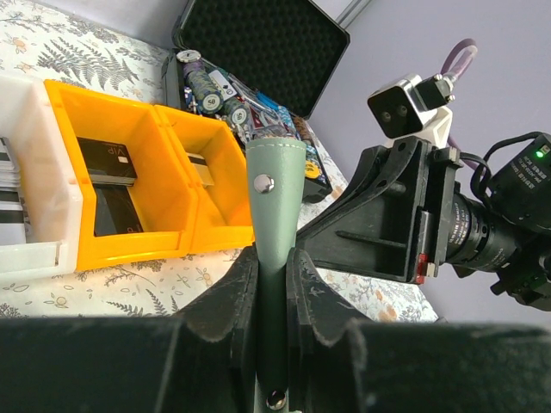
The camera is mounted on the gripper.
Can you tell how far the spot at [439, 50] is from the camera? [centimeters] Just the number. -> 82
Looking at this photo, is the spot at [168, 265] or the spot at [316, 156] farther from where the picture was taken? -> spot at [316, 156]
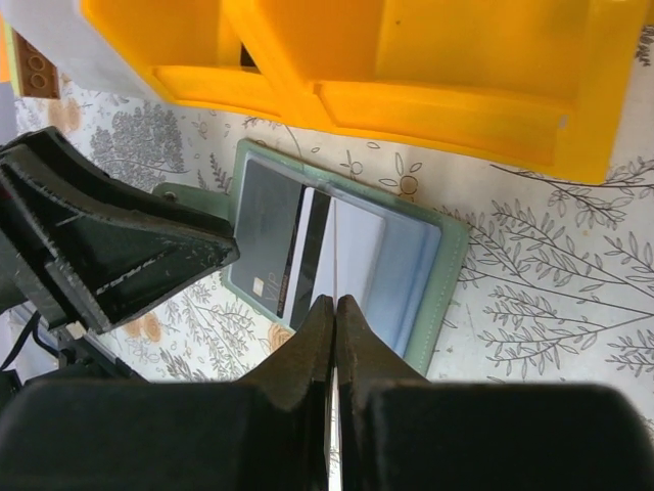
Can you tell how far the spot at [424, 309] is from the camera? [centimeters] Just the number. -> 21
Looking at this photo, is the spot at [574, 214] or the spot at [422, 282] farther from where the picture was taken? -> spot at [422, 282]
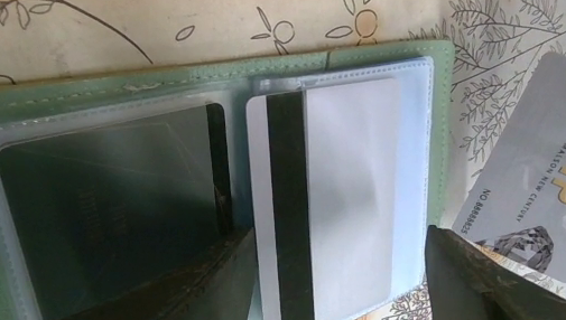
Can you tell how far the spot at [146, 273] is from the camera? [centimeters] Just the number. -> 14
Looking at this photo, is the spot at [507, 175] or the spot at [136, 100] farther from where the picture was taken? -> spot at [507, 175]
